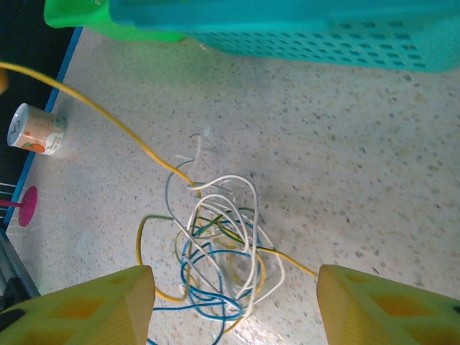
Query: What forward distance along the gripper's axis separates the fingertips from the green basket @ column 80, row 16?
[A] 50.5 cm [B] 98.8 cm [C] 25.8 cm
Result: [C] 25.8 cm
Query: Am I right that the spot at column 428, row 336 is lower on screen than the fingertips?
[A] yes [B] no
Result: [A] yes
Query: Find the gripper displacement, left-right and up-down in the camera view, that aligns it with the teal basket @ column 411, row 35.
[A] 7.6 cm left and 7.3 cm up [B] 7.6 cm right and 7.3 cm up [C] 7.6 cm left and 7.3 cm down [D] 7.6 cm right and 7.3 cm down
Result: [B] 7.6 cm right and 7.3 cm up
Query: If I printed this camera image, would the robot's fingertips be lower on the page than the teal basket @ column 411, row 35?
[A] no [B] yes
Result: [B] yes
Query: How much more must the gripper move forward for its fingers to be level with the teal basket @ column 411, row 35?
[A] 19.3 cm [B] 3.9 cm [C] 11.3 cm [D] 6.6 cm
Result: [D] 6.6 cm
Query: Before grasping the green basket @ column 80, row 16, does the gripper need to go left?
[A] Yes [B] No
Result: [A] Yes
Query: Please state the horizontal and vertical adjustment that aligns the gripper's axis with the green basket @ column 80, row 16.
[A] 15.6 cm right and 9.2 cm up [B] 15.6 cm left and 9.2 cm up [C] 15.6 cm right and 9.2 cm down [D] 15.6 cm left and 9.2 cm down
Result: [B] 15.6 cm left and 9.2 cm up
